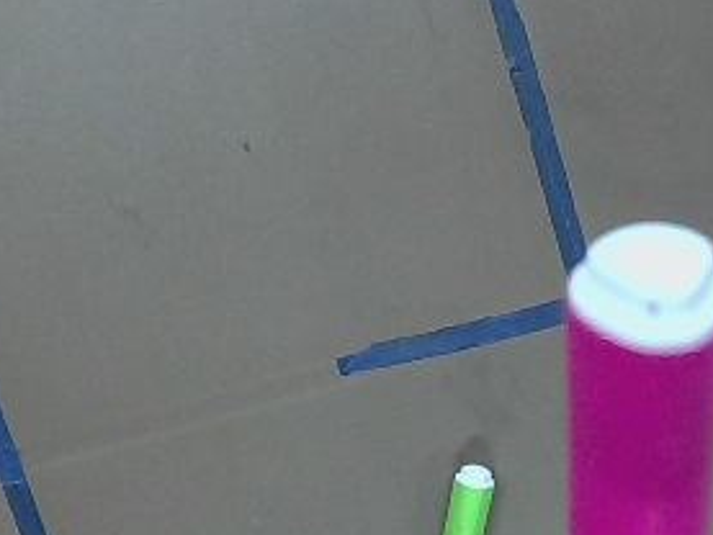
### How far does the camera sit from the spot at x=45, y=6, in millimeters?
474 millimeters

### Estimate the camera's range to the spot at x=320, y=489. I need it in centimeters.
48.1 centimeters

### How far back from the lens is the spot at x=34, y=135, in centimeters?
48.0 centimeters

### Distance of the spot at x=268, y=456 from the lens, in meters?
0.482 meters

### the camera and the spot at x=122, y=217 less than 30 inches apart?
yes

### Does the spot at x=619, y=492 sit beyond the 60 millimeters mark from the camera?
yes

